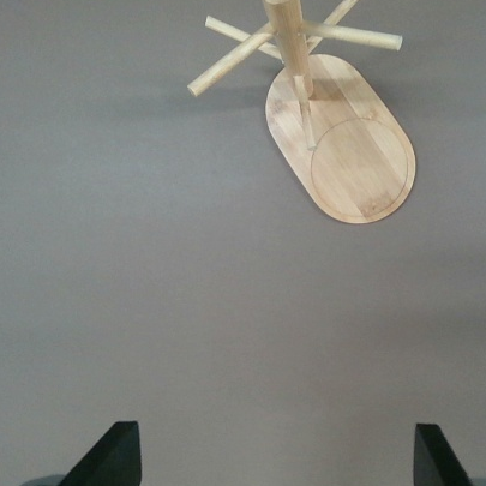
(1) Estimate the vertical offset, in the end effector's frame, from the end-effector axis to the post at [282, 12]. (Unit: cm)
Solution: up by 22 centimeters
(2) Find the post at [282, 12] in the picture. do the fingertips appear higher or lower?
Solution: lower
